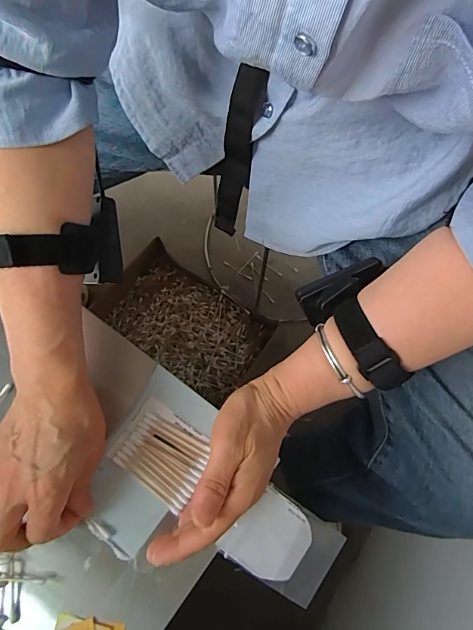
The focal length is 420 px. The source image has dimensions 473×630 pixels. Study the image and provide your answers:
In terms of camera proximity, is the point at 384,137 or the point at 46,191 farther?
the point at 384,137

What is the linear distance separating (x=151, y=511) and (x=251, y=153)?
1.050 feet

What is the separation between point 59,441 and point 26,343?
0.073m

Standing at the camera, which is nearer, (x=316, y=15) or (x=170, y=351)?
(x=316, y=15)

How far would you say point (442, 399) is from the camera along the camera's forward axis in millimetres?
364

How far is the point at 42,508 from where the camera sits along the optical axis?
11.51 inches

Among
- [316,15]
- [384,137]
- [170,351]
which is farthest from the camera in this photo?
[170,351]

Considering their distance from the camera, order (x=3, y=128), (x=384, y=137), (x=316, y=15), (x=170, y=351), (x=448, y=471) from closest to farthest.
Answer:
(x=316, y=15) → (x=3, y=128) → (x=384, y=137) → (x=448, y=471) → (x=170, y=351)

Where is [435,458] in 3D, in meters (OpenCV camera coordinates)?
(0.177, 0.127, 0.376)

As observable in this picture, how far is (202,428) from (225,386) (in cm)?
43.8

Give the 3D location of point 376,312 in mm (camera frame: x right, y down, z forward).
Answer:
(95, -2, 288)

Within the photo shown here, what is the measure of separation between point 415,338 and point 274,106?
0.660 ft

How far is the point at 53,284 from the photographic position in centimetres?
29.0

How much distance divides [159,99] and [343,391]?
1.016 ft

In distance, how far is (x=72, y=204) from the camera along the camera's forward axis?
0.294 meters

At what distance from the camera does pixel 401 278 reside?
0.933 feet

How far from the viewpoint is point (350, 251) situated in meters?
0.407

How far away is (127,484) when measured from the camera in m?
0.357

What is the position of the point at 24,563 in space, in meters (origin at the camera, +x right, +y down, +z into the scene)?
(-0.168, 0.197, 0.336)

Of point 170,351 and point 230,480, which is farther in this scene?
point 170,351

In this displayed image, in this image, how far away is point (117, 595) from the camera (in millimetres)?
336

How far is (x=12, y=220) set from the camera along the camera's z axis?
0.900 ft

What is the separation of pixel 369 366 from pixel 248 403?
90 millimetres
